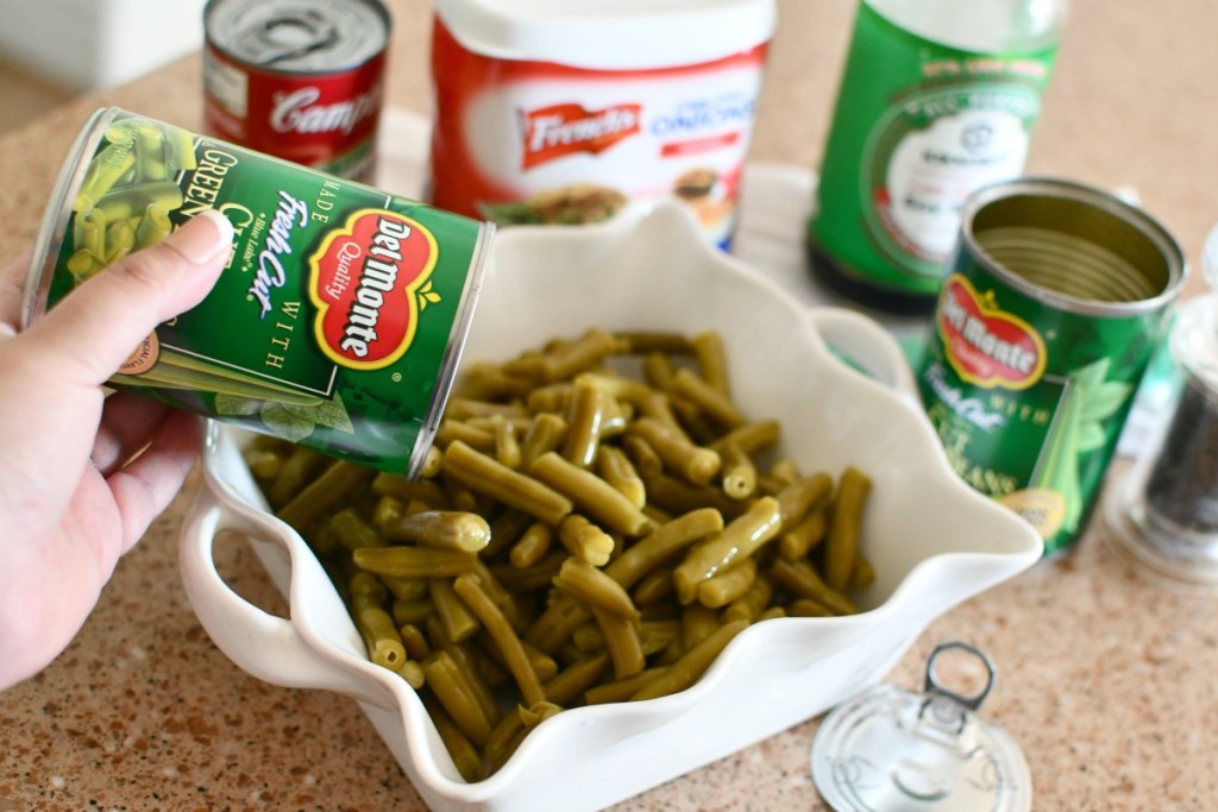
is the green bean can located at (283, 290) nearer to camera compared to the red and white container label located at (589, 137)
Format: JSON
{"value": true}
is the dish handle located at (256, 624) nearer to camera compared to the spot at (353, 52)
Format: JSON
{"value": true}
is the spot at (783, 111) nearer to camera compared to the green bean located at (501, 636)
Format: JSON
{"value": false}
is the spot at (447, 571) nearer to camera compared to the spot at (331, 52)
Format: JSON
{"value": true}
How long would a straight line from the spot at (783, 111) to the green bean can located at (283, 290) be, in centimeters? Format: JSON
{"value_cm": 43.4}
